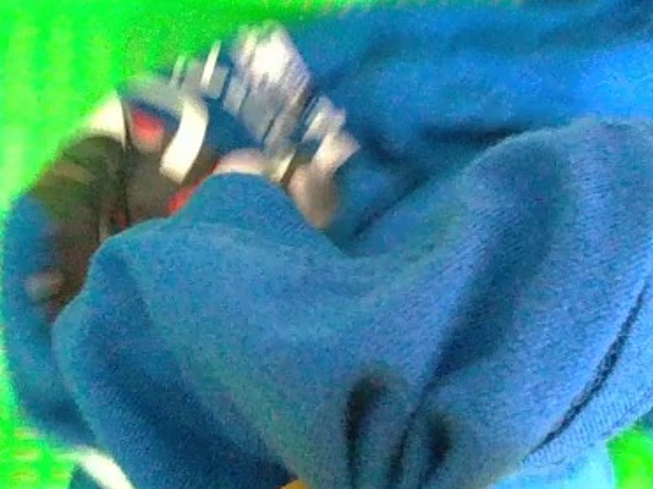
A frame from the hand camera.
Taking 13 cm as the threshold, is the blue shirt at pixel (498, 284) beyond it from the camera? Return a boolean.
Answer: False
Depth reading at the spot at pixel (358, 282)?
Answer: Estimated at 8.7 cm.
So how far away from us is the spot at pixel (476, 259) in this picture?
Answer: Close to 7.8 cm.
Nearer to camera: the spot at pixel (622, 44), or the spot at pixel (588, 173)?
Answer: The spot at pixel (588, 173) sits closer.
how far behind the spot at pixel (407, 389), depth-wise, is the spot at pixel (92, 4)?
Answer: Something like 16.7 cm.
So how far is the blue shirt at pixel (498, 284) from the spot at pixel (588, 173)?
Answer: I get 1.6 cm.
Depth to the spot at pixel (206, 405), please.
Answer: Its depth is about 9.3 cm.
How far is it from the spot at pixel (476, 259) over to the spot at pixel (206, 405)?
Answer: Straight line: 4.1 cm.
